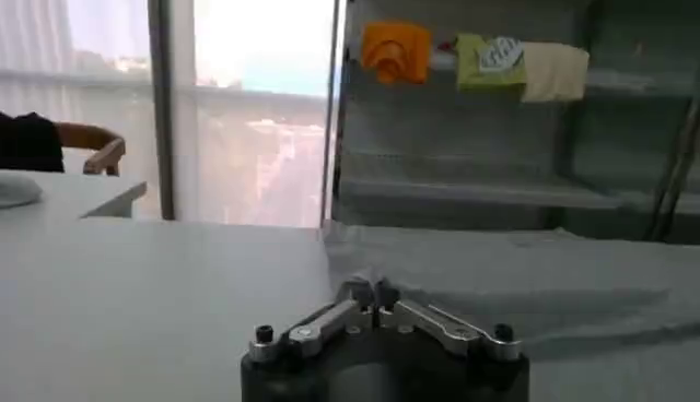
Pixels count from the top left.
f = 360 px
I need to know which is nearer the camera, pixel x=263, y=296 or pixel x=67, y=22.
I'd say pixel x=263, y=296.
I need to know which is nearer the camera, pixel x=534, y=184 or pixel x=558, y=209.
I'd say pixel x=534, y=184.
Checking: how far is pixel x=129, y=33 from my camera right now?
That's 1.4 meters.
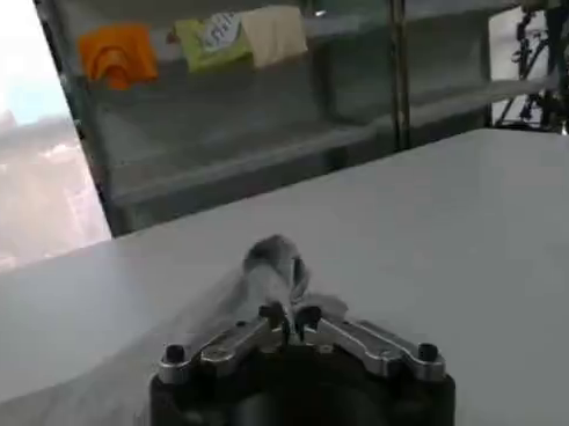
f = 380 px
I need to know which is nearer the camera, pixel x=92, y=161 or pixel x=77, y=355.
I'd say pixel x=77, y=355.
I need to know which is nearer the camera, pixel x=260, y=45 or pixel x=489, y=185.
I'd say pixel x=489, y=185.
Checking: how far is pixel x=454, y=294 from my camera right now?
That's 0.3 meters.
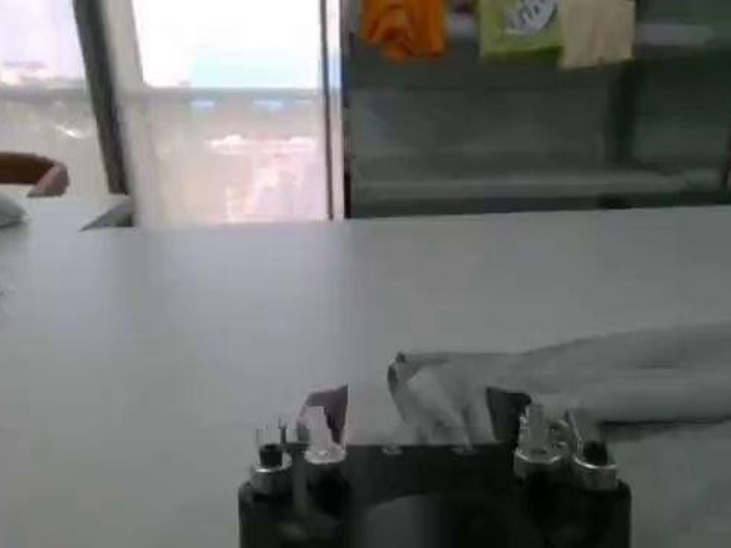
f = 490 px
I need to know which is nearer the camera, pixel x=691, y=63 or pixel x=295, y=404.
I'd say pixel x=295, y=404.
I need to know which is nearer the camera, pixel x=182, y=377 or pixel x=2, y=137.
I'd say pixel x=182, y=377.
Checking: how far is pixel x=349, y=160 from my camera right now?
That's 1.0 meters.
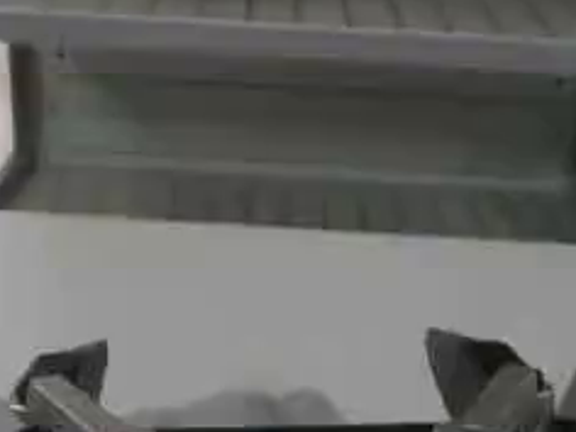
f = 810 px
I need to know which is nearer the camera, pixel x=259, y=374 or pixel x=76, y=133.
I'd say pixel x=259, y=374.
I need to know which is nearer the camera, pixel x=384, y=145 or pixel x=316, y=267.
I'd say pixel x=316, y=267.
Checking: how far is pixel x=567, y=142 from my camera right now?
That's 1.3 meters.
